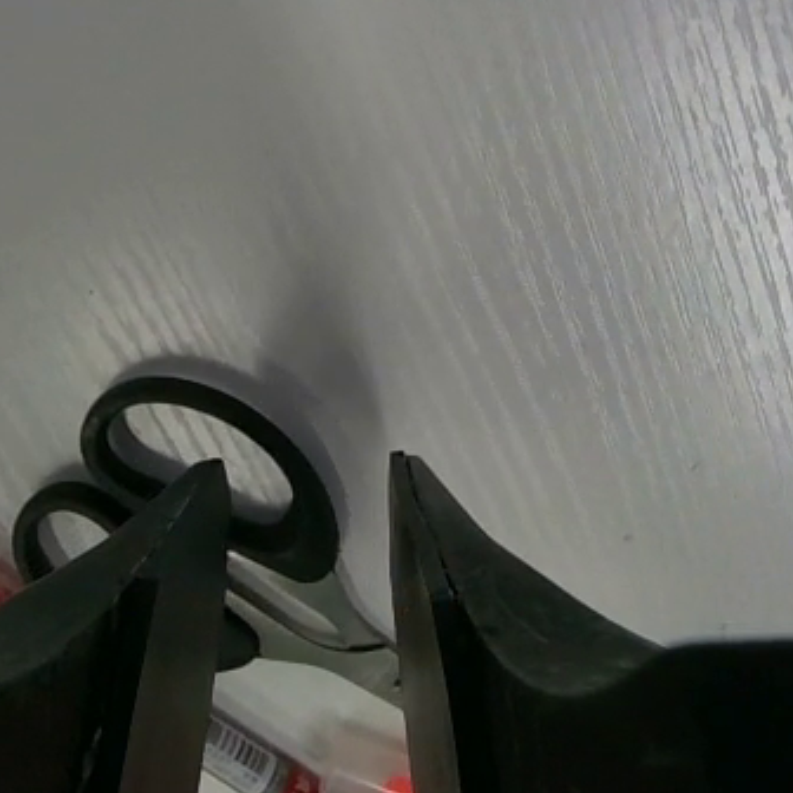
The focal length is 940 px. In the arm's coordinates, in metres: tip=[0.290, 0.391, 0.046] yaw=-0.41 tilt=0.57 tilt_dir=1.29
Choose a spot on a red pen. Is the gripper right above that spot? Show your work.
Red pen: pixel (277, 784)
Going straight down, the gripper lands at: (316, 439)
Offset right in the picture: about -0.009 m
Offset up in the picture: about -0.074 m
Picture right, in the arm's axes = (cos(yaw), sin(yaw)) = (cos(-0.41), sin(-0.41)) = (0.917, -0.399)
Picture up, in the arm's axes = (-sin(yaw), cos(yaw)) = (0.399, 0.917)
Move = offset right * picture right + offset up * picture up = -0.009 * (0.917, -0.399) + (-0.074) * (0.399, 0.917) = (-0.038, -0.064) m
Goal = tip + move = (0.290, 0.391) + (-0.038, -0.064) = (0.252, 0.327) m
Distance to move = sqrt((-0.038)^2 + (-0.064)^2) = 0.074 m
Lined up (within 0.02 m)? 0.074 >= 0.02, so no
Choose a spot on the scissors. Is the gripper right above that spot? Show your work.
Scissors: pixel (315, 532)
Going straight down, the gripper lands at: (316, 439)
Offset right in the picture: about -0.001 m
Offset up in the picture: about -0.017 m
Picture right, in the arm's axes = (cos(yaw), sin(yaw)) = (cos(-0.41), sin(-0.41)) = (0.917, -0.399)
Picture up, in the arm's axes = (-sin(yaw), cos(yaw)) = (0.399, 0.917)
Move = offset right * picture right + offset up * picture up = -0.001 * (0.917, -0.399) + (-0.017) * (0.399, 0.917) = (-0.008, -0.015) m
Goal = tip + move = (0.290, 0.391) + (-0.008, -0.015) = (0.282, 0.376) m
Distance to move = sqrt((-0.008)^2 + (-0.015)^2) = 0.017 m
Lined up (within 0.02 m)? 0.017 < 0.02, so yes
